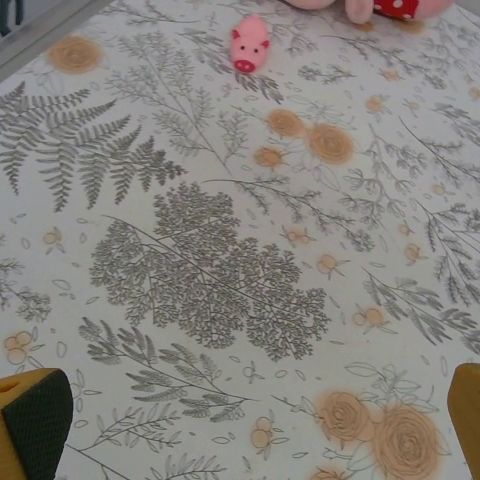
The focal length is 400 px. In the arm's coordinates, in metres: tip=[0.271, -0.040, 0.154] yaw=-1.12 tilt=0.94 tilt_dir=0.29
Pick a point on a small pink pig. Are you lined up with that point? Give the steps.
Small pink pig: pixel (250, 45)
Spot straight below the gripper: (203, 420)
Offset right in the image ≈ 0.022 m
Offset up in the image ≈ 0.274 m
Image right, in the arm's axes = (cos(yaw), sin(yaw)) = (cos(-1.12), sin(-1.12)) = (0.436, -0.900)
Image up, in the arm's axes = (-sin(yaw), cos(yaw)) = (0.900, 0.436)
Move = offset right · image right + offset up · image up = 0.022 · (0.436, -0.900) + 0.274 · (0.900, 0.436) = (0.256, 0.100) m
Target = tip + move = (0.271, -0.040) + (0.256, 0.100) = (0.527, 0.060) m
Length of the move = √(0.256² + 0.100²) = 0.275 m
Lined up (within 0.02 m)? 0.275 ≥ 0.02, so no
